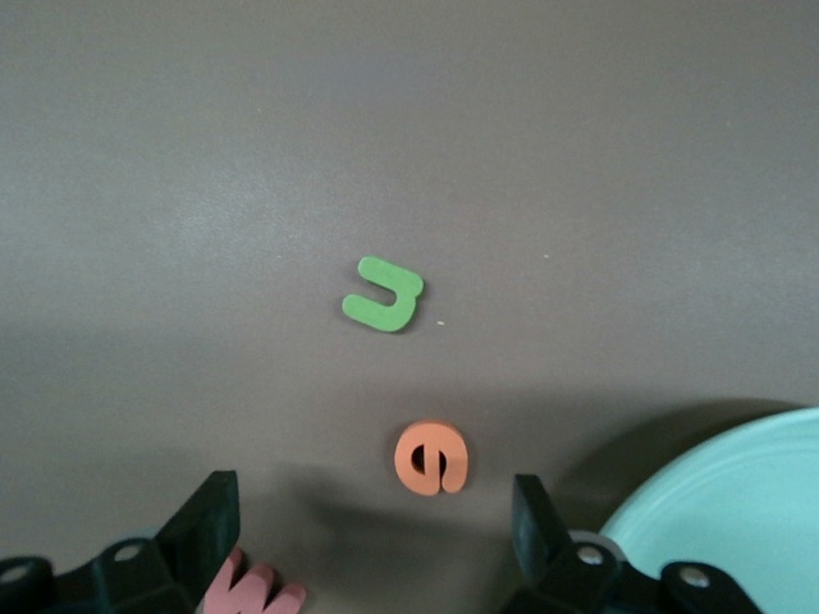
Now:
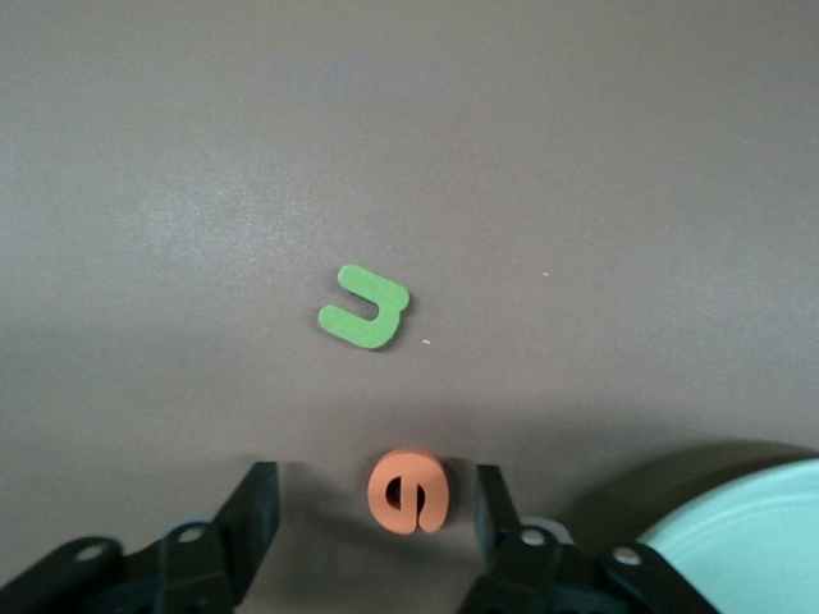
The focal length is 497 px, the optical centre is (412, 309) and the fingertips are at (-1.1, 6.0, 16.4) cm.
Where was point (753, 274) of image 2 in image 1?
[738, 246]
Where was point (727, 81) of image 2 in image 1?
[709, 68]
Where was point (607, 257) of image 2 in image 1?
[602, 238]
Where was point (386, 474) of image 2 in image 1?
[410, 443]
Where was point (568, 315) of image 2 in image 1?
[569, 292]
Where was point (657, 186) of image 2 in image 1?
[645, 169]
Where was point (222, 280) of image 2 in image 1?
[252, 277]
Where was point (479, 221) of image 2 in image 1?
[483, 211]
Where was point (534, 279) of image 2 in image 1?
[536, 261]
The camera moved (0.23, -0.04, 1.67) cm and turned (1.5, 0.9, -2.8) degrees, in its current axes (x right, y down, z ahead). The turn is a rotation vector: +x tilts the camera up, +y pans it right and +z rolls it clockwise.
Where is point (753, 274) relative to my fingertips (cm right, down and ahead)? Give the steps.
Match in image 1: (738, 246)
Lens distortion: small
With the camera's turn undone = (738, 246) rotated by (-1.5, -0.9, 2.8) degrees = (728, 275)
Shift in x = 728 - 753 = -25 px
Pixels from centre = 728 - 412 = 316 px
Depth = (focal length * move right - pixels from centre * move ahead) / shift = (497 * 0.23 - 316 * 1.67) / (-25) = (114.31 - 527.72) / (-25) = -413.41 / (-25) = 16.5 cm
Right of the camera = (x - centre x) * depth / focal length = (753 - 412) * 16.5 / 497 = 11.3 cm
Down from the camera = (y - centre y) * depth / focal length = (274 - 309) * 16.5 / 497 = -1.2 cm
From the fingertips = (right, down, depth) - fingertips = (11.3, -1.2, 16.5) - (-1.1, 6.0, 16.4) = (12.4, -7.2, 0.1) cm
Between the fingers? no
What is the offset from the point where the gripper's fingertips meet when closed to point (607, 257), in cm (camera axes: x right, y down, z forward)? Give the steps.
Match in image 1: (602, 238)
Lens distortion: small
With the camera's turn undone = (602, 238) rotated by (-1.5, -0.9, 2.8) degrees = (595, 261)
Shift in x = 595 - 607 = -12 px
Pixels from centre = 595 - 412 = 183 px
Depth = (focal length * move right - pixels from centre * move ahead) / shift = (497 * 0.23 - 183 * 1.67) / (-12) = (114.31 - 305.61) / (-12) = -191.3 / (-12) = 15.9 cm
Right of the camera = (x - centre x) * depth / focal length = (607 - 412) * 15.9 / 497 = 6.2 cm
Down from the camera = (y - centre y) * depth / focal length = (257 - 309) * 15.9 / 497 = -1.7 cm
From the fingertips = (right, down, depth) - fingertips = (6.2, -1.7, 15.9) - (-1.1, 6.0, 16.4) = (7.3, -7.7, -0.5) cm
Between the fingers? no
